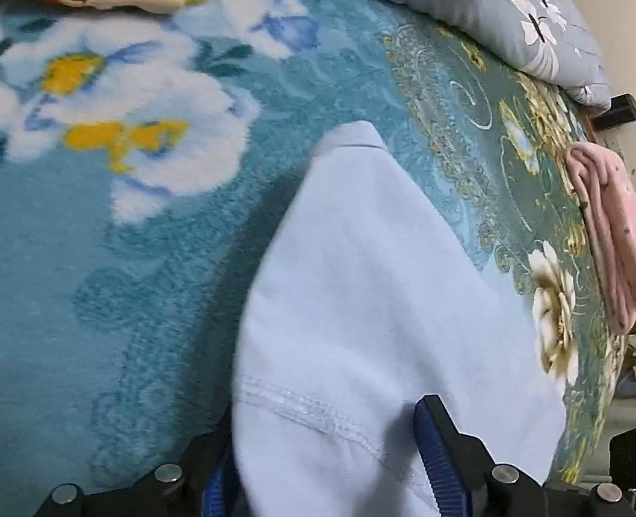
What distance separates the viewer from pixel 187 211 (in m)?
0.120

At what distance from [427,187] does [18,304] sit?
7.86 inches

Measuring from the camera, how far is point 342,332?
0.404ft

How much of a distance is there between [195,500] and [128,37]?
16.1 cm

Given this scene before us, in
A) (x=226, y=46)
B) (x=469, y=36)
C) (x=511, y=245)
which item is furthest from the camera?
(x=469, y=36)

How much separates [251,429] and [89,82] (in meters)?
0.131

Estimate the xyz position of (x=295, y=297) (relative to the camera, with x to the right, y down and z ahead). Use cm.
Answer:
(-0.7, 1.2, 11.8)

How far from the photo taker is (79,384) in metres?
0.087

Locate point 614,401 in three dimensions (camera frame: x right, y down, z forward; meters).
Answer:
(1.718, 0.773, 1.507)

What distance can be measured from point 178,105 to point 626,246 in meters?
0.596

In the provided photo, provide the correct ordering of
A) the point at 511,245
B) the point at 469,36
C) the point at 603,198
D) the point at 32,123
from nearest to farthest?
the point at 32,123 < the point at 511,245 < the point at 469,36 < the point at 603,198

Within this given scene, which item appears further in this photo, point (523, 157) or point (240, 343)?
point (523, 157)

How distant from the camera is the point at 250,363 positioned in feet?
0.333

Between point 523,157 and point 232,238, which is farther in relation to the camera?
point 523,157

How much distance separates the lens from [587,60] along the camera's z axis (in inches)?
24.40

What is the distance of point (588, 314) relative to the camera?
1.254 feet

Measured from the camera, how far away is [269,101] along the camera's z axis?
0.151 meters

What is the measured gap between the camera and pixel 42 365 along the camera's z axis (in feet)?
0.267

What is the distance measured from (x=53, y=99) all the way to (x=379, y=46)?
0.192 meters

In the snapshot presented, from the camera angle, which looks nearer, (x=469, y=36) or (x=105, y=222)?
(x=105, y=222)

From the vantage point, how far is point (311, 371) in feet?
0.364

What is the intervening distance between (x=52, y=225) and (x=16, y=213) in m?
0.014

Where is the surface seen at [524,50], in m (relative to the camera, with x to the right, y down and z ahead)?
(0.264, -0.281, 0.374)
